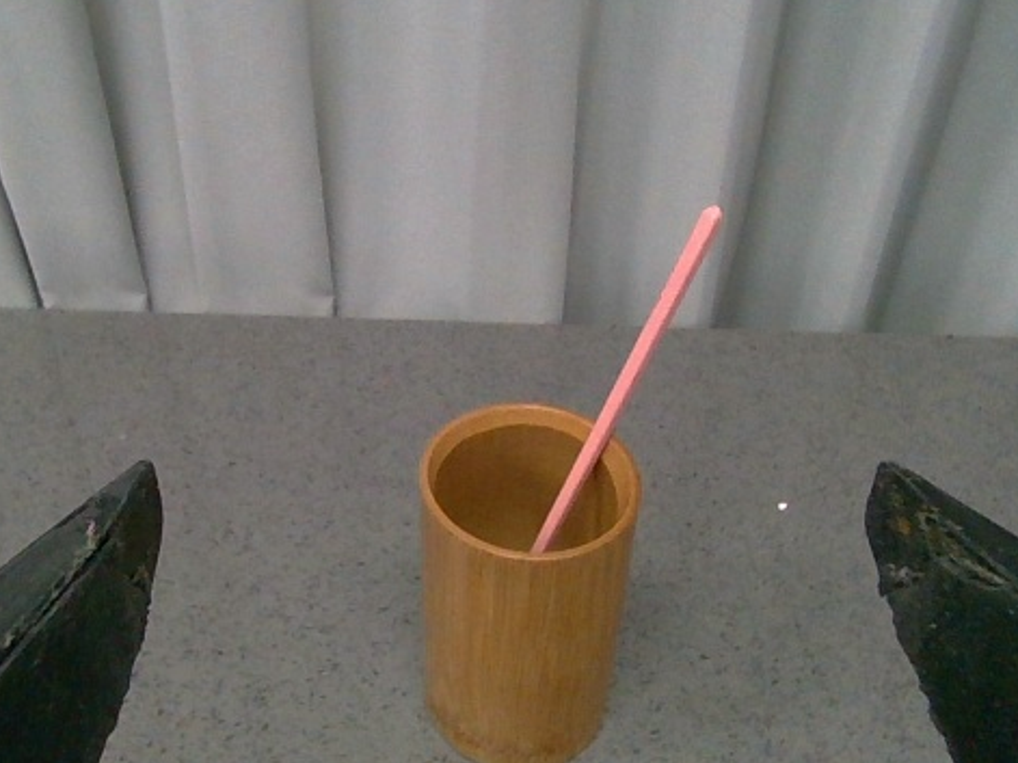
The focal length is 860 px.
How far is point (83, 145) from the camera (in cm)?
57.7
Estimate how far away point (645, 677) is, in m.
0.388
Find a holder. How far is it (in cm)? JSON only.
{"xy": [528, 584], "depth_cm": 29.1}
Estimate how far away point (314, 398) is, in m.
0.559
